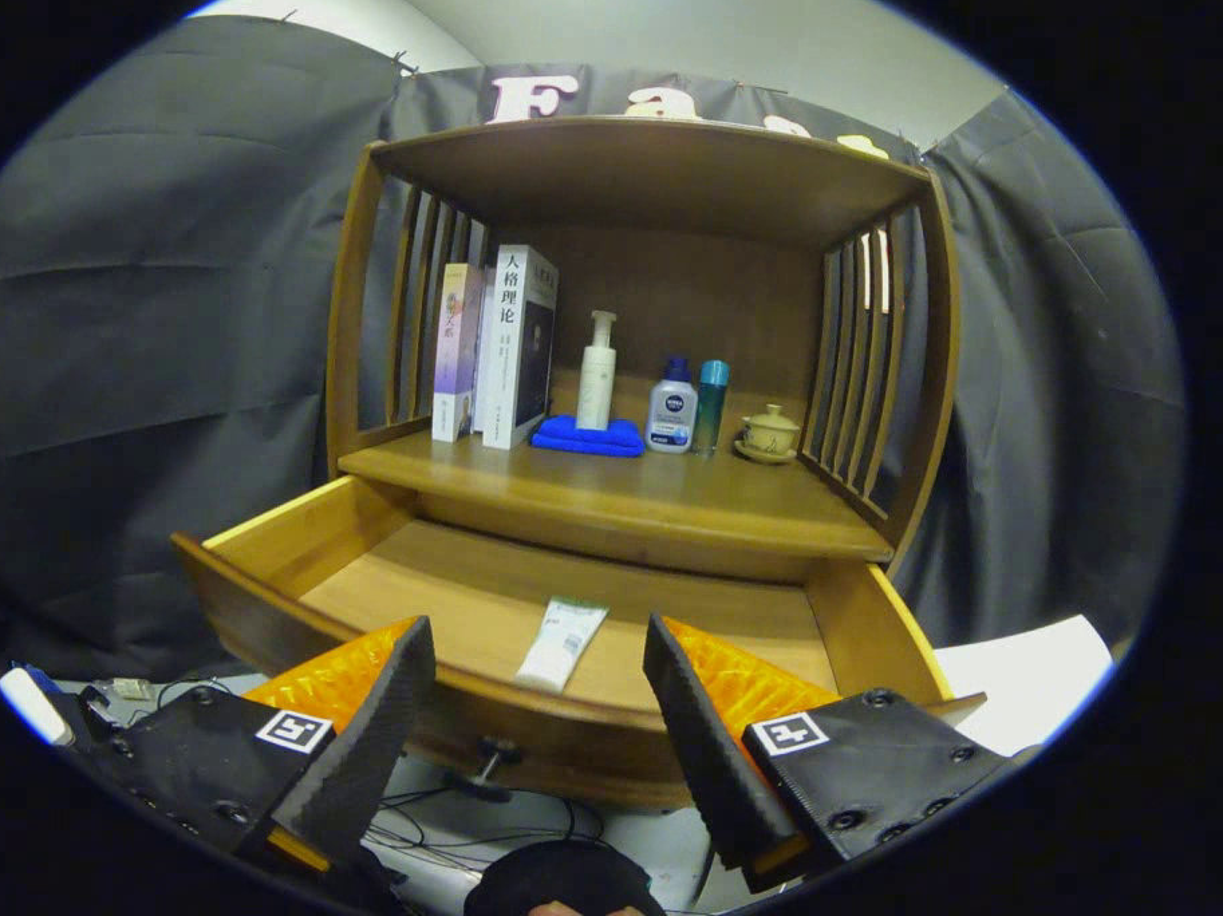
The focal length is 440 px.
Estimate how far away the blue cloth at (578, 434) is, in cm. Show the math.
True size: about 13.0 cm
Opposite edges: (535, 431), (642, 439)
Size in the image = sqrt((642 - 535)^2 + (439 - 431)^2) = 107 px
Distance = focal length * true size / size in the image = 440 * 13.0 / 107 = 53.5 cm
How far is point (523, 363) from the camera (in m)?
0.506
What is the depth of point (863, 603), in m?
0.274
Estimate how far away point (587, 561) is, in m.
0.468
